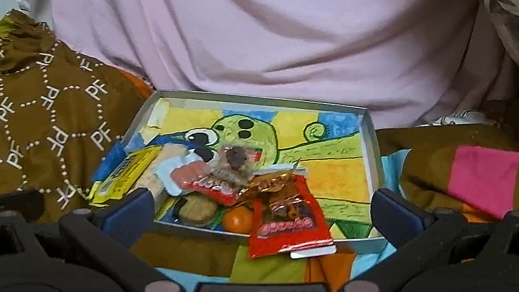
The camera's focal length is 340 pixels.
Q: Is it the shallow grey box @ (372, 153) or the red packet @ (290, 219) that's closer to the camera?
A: The red packet.
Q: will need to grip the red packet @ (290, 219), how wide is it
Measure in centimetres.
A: Around 7.1 centimetres.
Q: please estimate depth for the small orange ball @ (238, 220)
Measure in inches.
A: Around 13.7 inches.
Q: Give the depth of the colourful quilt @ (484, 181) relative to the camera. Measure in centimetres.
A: Around 32.4 centimetres.
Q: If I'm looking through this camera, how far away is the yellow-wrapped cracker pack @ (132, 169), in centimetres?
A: Around 37.9 centimetres.
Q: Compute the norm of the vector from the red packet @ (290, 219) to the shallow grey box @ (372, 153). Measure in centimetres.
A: Around 18.4 centimetres.
